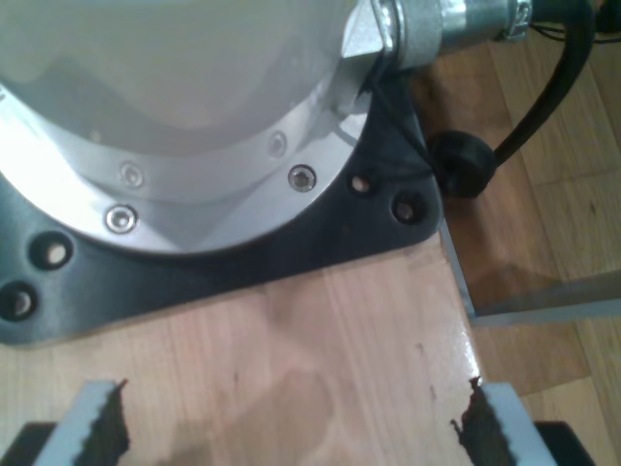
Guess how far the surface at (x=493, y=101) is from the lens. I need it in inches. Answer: 47.4 inches or so.
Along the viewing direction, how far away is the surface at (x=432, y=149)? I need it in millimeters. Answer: Estimated at 206 millimeters.
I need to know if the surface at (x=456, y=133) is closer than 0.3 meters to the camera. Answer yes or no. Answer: Yes.
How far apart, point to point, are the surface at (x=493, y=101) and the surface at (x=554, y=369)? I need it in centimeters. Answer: That's roughly 53.5 centimeters.
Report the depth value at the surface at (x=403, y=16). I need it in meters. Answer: I'd estimate 0.170 meters.
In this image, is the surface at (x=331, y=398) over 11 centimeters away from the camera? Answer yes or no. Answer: Yes.
